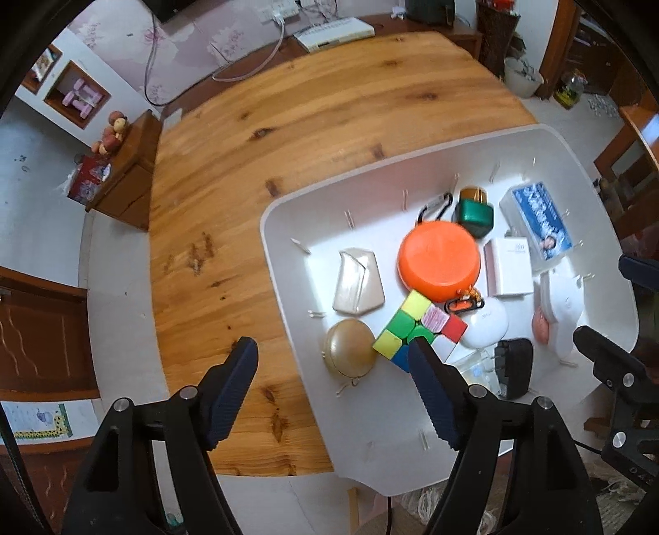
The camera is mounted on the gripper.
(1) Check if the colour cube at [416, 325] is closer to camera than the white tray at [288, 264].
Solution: yes
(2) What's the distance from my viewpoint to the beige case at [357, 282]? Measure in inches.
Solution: approximately 8.7 inches
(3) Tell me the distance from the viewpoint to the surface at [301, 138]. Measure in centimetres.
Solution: approximately 30.2 centimetres
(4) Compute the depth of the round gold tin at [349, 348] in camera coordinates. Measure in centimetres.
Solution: approximately 20.3 centimetres
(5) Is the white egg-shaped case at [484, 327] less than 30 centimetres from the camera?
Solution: yes
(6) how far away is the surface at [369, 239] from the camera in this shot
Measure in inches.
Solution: approximately 10.0 inches
